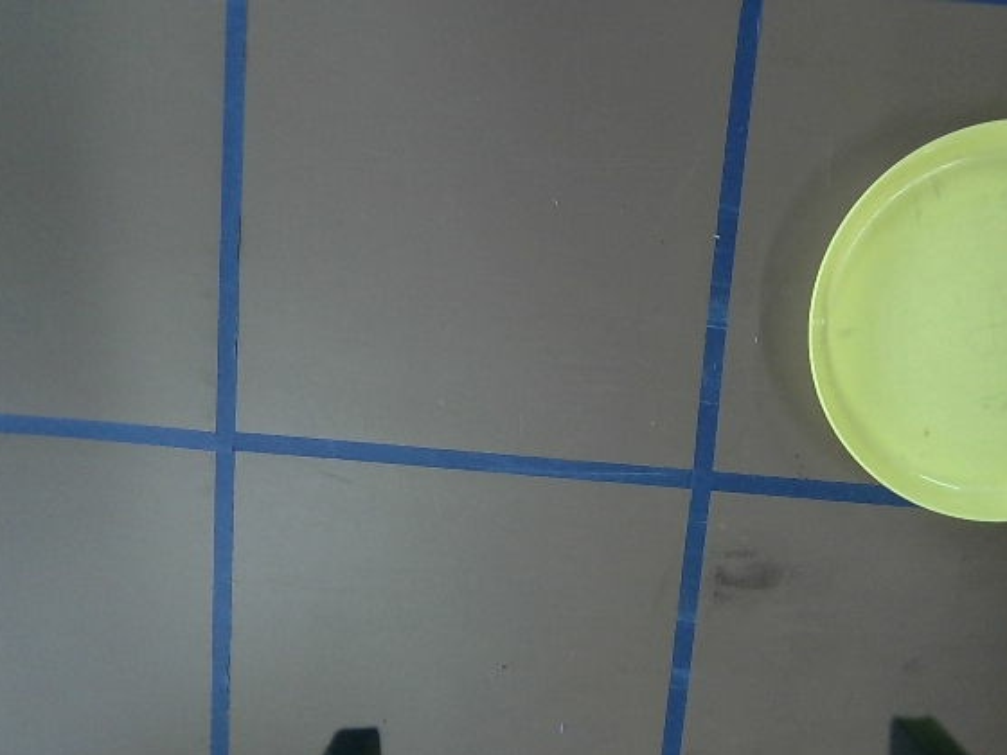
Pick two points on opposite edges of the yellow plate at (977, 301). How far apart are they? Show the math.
Physical span ≈ 18.1 cm
Opposite edges: (973, 126), (973, 518)
Apparent span = 518 - 126 = 392 px
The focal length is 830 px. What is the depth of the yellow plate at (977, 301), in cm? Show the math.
Distance from the camera = focal length × physical span / apparent span = 830 × 18.1 / 392 = 38.3 cm
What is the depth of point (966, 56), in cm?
38.0
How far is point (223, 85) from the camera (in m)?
0.398
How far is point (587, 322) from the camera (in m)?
0.408
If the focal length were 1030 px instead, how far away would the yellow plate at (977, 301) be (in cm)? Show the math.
Distance from the camera = focal length × physical span / apparent span = 1030 × 18.1 / 392 = 47.6 cm
